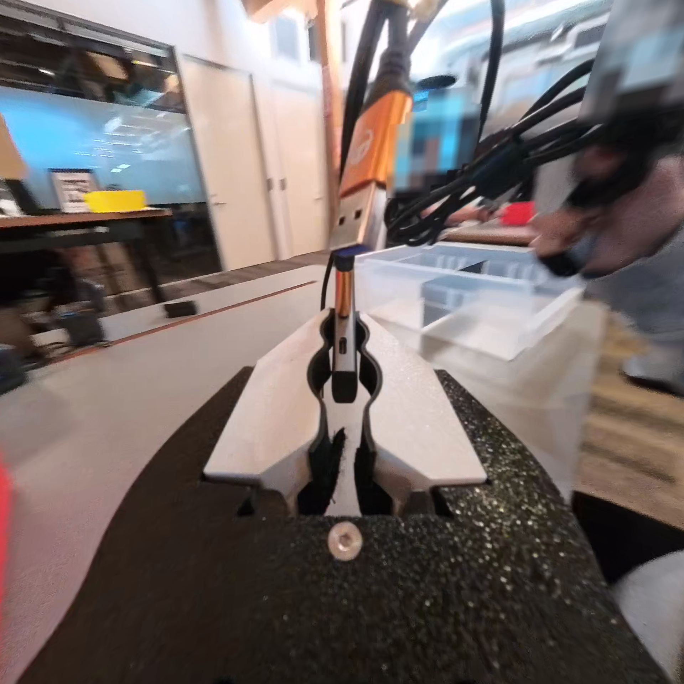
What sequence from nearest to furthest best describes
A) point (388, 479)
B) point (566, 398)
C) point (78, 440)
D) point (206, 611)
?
1. point (206, 611)
2. point (388, 479)
3. point (78, 440)
4. point (566, 398)

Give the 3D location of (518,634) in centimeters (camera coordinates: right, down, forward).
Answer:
(2.5, 4.1, 4.0)

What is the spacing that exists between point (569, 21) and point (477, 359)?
5.802m

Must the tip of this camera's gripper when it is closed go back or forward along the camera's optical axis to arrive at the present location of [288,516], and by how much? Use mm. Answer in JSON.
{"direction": "back", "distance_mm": 99}

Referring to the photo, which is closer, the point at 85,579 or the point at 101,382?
the point at 85,579

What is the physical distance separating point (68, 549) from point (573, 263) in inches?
16.46

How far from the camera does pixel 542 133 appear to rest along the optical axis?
157 millimetres

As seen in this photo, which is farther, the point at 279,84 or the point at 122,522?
the point at 279,84

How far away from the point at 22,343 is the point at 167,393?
333 mm

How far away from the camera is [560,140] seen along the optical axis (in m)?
0.158

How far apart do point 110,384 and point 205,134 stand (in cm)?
437.2

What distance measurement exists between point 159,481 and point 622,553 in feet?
1.280

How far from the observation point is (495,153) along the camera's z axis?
0.164 metres

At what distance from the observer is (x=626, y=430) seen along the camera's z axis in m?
1.154

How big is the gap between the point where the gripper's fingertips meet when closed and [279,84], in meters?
5.377

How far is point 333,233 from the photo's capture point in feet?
0.342

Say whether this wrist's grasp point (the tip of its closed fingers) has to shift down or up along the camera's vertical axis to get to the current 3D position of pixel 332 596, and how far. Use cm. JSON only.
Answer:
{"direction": "down", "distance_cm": 5.4}

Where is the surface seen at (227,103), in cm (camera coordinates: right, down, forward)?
(-145.0, -303.3, 364.4)

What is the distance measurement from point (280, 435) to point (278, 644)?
3.8cm

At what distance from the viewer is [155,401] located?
32.1cm

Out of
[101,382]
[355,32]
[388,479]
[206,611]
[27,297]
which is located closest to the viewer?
[206,611]

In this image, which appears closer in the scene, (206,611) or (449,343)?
(206,611)

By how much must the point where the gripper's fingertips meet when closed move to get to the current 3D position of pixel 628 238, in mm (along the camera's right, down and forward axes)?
(210, -60, 58)

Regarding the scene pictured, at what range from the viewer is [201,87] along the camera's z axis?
11.118 ft

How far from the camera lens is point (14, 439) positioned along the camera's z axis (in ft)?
0.905

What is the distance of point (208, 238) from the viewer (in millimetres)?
3926

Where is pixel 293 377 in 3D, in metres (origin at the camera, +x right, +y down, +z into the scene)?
(-0.015, 0.011, 0.091)
